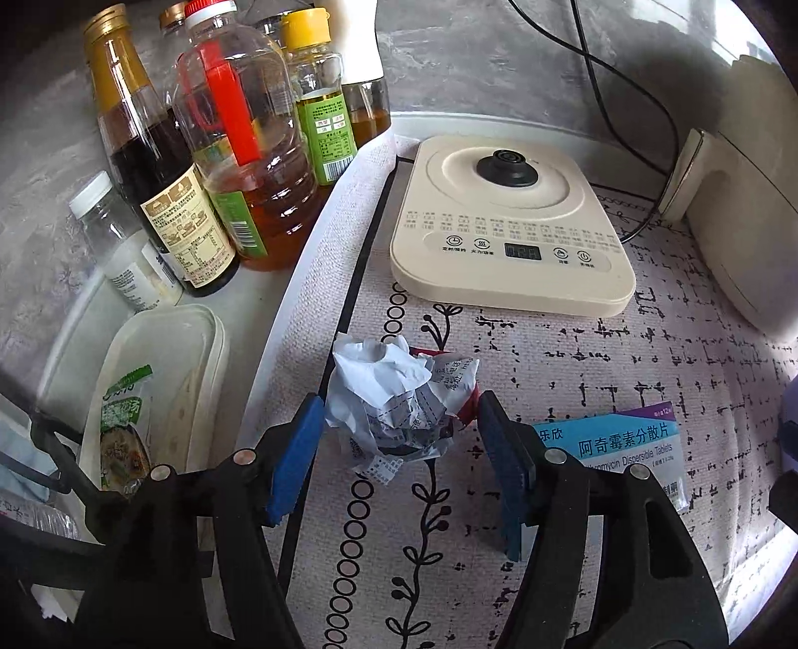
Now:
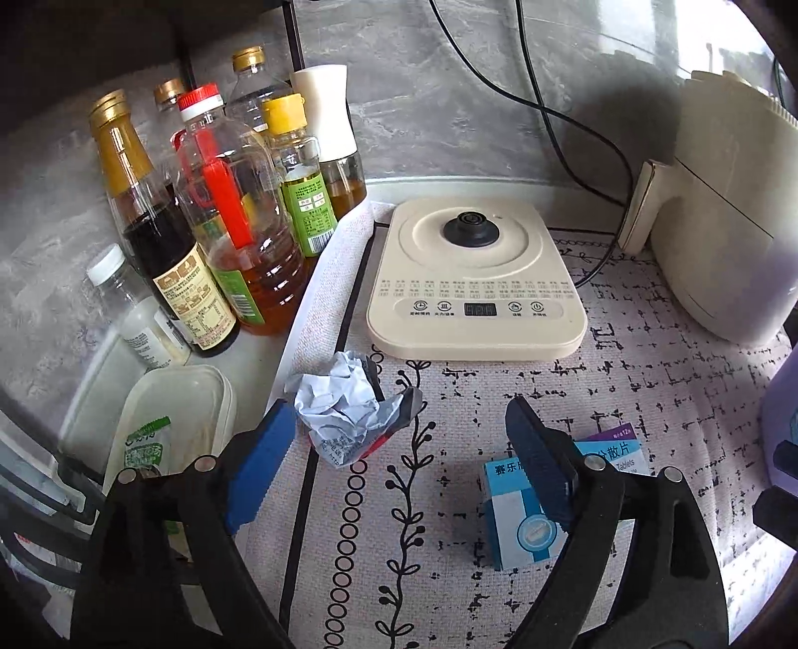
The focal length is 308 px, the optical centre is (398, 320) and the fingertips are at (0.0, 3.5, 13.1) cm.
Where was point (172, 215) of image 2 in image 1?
[168, 134]
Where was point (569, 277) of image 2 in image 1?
[613, 231]
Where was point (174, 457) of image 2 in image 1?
[156, 413]
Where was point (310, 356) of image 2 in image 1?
[320, 293]
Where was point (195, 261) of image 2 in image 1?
[191, 184]
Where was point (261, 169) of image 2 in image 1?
[274, 90]
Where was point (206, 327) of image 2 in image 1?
[200, 261]
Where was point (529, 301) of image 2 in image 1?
[575, 249]
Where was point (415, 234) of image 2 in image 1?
[445, 168]
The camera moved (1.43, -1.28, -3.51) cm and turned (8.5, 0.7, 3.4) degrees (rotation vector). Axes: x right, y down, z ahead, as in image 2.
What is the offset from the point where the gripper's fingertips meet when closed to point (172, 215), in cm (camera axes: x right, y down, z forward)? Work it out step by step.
In image 1: (168, 134)
Lens distortion: too large to triangulate
Depth: about 17.8 cm
Right of the camera: about -17.2 cm
Down from the camera: about -7.9 cm
Offset = (right, down, depth) - fingertips = (-17.2, -7.9, 17.8) - (0.0, 3.5, 13.1) = (-17.2, -11.4, 4.7) cm
Between the fingers? no
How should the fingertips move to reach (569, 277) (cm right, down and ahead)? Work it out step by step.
In image 1: (613, 231)
Lens distortion: too large to triangulate
Depth: about 23.4 cm
Right of the camera: about 14.7 cm
Down from the camera: about -3.7 cm
Offset = (right, down, depth) - fingertips = (14.7, -3.7, 23.4) - (0.0, 3.5, 13.1) = (14.7, -7.2, 10.3) cm
Between the fingers? no
